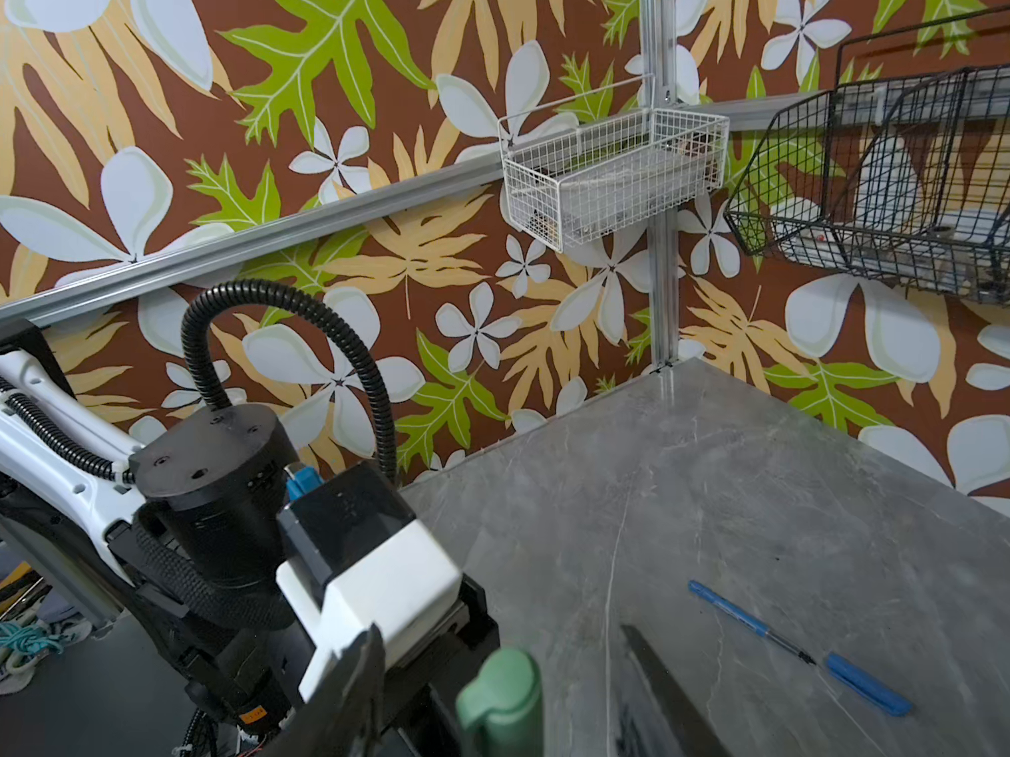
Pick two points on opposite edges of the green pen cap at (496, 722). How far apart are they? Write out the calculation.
True size ≈ 1.6 cm
Edges: (458, 722), (543, 722)
Size in the image = 543 − 458 = 85 px
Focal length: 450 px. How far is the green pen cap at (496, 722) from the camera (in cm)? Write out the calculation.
Distance from the camera = focal length × true size / size in the image = 450 × 1.6 / 85 = 8.5 cm
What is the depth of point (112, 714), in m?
0.535
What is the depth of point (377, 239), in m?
0.625
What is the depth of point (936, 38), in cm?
39.7
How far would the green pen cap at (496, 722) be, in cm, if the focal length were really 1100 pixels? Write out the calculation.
Distance from the camera = focal length × true size / size in the image = 1100 × 1.6 / 85 = 20.7 cm
